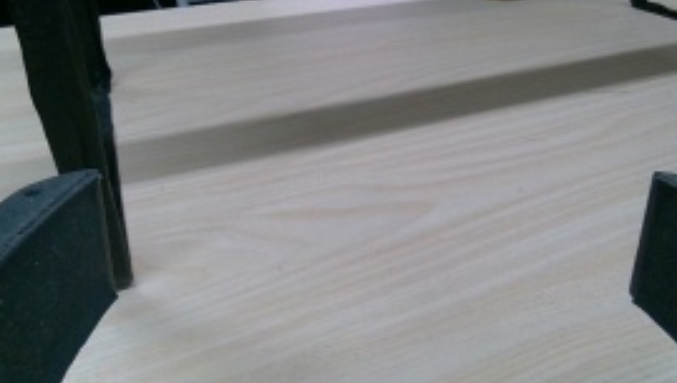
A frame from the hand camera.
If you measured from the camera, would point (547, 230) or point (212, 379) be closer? point (212, 379)
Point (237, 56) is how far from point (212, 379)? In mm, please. 273 mm
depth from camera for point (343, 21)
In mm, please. 455 mm
